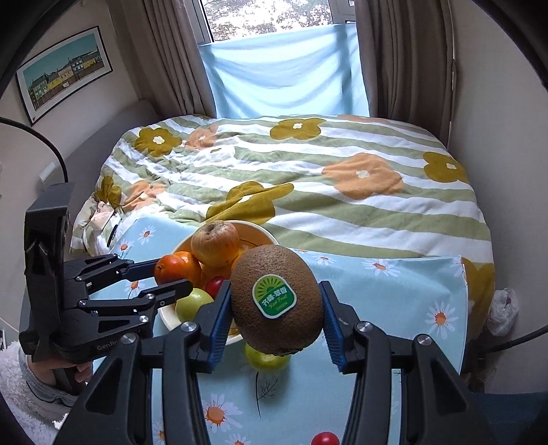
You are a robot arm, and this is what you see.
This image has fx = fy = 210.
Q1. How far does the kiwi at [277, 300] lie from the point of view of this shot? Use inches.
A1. about 3.6 inches

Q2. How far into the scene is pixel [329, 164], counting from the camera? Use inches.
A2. about 29.1 inches

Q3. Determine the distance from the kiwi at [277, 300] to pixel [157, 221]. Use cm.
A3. about 44.9 centimetres

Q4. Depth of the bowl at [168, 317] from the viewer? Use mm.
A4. about 250 millimetres

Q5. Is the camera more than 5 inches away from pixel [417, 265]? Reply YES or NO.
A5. YES

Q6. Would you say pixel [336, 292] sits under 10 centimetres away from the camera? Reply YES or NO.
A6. NO

